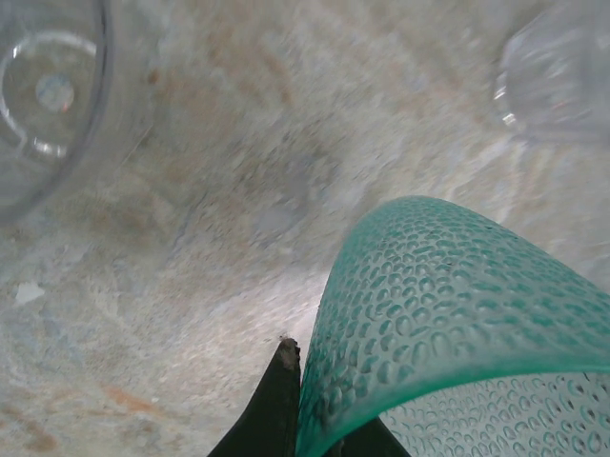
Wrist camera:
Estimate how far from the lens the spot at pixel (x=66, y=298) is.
16.0 cm or so.
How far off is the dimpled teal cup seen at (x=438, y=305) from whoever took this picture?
I'd estimate 7.0 cm.
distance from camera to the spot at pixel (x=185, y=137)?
Approximately 15.8 cm.
